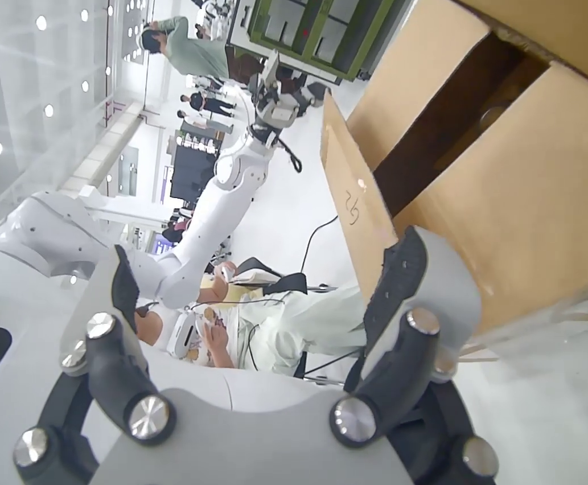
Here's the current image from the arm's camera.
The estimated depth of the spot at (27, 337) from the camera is 223 mm.
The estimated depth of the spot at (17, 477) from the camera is 176 mm.
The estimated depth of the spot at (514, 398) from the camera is 302 mm.
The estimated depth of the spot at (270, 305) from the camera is 1003 mm.
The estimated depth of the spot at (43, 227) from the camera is 341 mm.
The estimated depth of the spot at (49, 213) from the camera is 351 mm.
